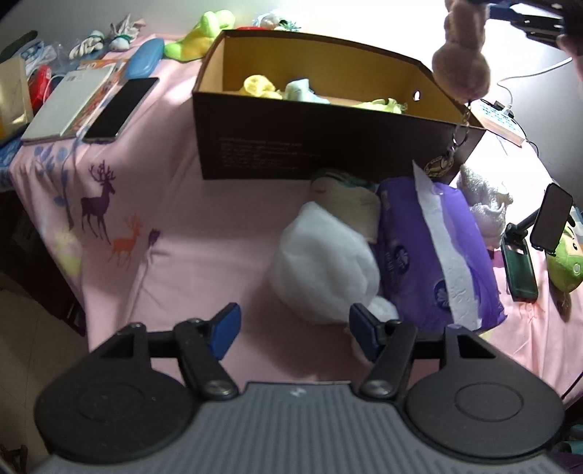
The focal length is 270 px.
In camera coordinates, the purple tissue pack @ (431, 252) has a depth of 19.6 cm.
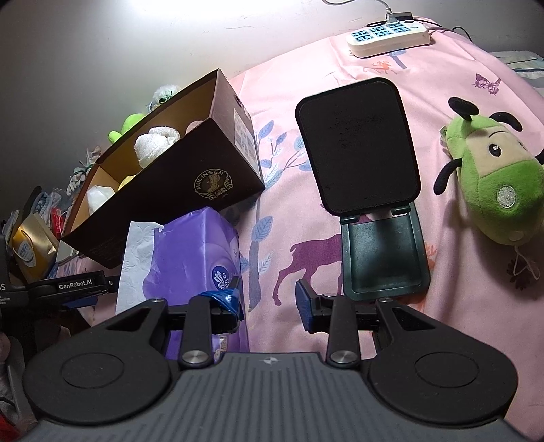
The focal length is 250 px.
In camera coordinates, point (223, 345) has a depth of 16.6 cm.
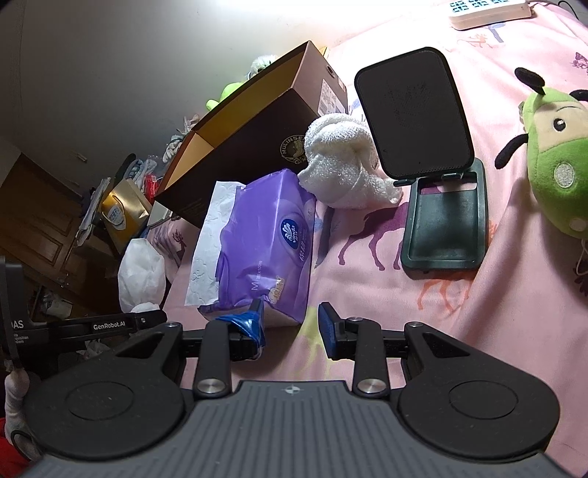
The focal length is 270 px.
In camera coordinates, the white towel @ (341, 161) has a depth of 23.2 cm.
